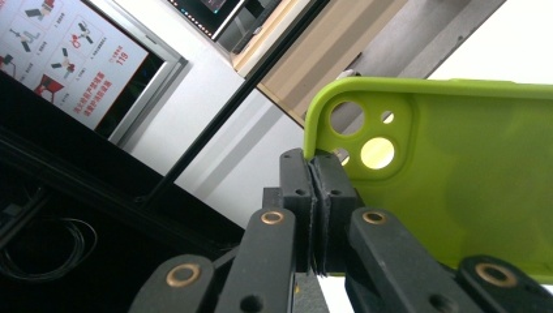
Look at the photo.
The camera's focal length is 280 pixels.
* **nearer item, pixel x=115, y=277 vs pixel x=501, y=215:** Pixel x=501, y=215.
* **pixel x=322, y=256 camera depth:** 80 mm.
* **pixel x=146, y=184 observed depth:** 1184 mm.
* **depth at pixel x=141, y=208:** 1167 mm.
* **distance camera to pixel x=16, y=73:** 1124 mm.
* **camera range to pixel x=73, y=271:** 1018 mm.
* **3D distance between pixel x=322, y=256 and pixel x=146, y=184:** 1242 mm.
